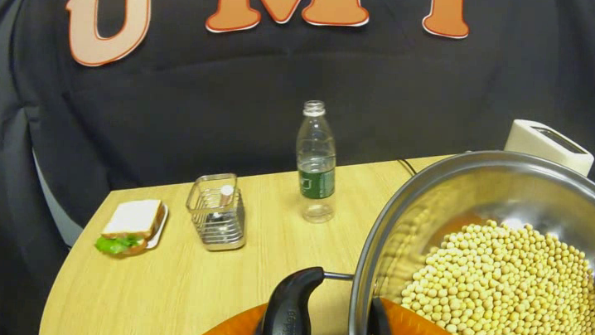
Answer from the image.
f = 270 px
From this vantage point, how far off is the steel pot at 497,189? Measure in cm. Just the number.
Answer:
17.3
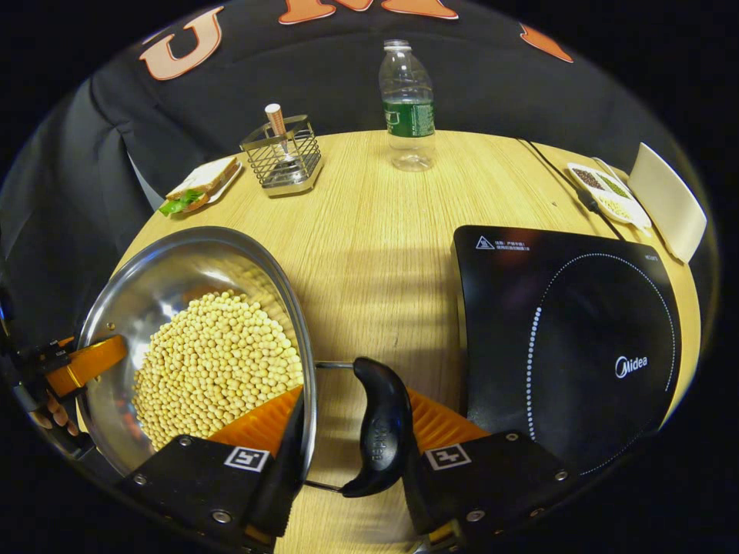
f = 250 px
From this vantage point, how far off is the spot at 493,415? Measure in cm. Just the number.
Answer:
11.0
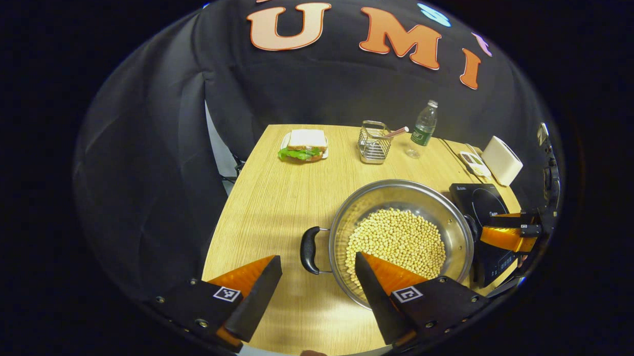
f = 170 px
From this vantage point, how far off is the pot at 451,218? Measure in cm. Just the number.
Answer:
23.3
